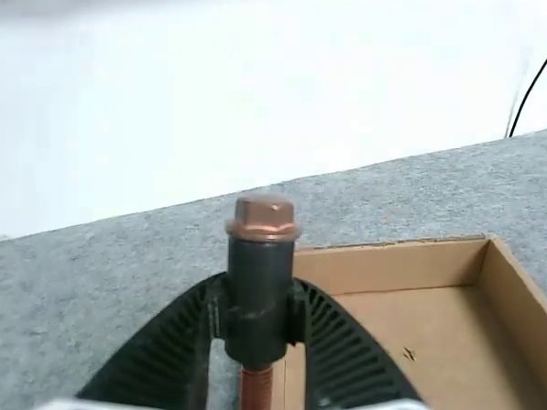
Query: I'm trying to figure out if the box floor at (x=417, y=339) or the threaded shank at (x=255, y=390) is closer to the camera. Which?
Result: Going with the threaded shank.
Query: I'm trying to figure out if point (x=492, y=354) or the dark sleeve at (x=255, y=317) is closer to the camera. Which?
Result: Going with the dark sleeve at (x=255, y=317).
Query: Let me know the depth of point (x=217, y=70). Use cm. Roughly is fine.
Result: 42 cm.
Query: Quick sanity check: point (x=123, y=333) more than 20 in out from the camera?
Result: No.
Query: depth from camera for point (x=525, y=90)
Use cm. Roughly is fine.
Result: 50 cm.
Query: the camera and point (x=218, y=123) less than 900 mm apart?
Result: Yes.
